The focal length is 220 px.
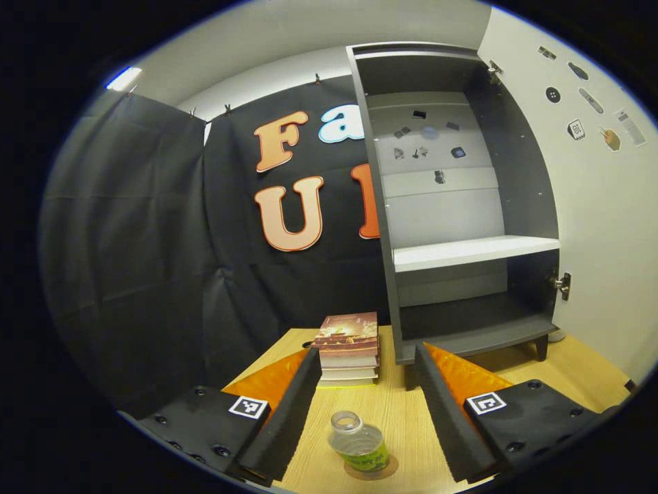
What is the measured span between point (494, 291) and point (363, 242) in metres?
0.48

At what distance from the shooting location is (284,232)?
85.9 cm

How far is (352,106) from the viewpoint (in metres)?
0.77

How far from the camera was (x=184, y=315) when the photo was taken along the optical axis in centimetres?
71.3

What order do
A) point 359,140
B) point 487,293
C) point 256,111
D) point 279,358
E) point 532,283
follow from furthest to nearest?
point 256,111 > point 359,140 > point 279,358 > point 487,293 > point 532,283

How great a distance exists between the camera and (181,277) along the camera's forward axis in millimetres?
746

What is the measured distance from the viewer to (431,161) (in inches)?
22.59

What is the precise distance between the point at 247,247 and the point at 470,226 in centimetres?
88.2

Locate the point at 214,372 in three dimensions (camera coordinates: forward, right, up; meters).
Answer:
(0.727, -0.543, -0.623)

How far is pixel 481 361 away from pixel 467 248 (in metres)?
0.34

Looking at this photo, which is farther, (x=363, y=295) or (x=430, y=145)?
(x=363, y=295)

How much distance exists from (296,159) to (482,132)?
71.3 centimetres

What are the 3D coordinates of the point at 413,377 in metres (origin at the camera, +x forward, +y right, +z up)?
(0.423, 0.195, -0.372)

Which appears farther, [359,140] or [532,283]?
[359,140]

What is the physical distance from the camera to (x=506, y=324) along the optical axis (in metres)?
0.33

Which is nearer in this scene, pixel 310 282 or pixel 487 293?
pixel 487 293

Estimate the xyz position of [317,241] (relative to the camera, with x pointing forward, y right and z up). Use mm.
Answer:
(820, -46, 22)

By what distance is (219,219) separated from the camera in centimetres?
91.2

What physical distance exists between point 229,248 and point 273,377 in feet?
3.06

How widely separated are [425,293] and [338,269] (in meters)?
0.35

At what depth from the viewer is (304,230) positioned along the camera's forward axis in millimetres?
830

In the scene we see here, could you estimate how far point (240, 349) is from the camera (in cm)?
89.7

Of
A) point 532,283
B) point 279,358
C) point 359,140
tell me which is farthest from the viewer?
point 359,140
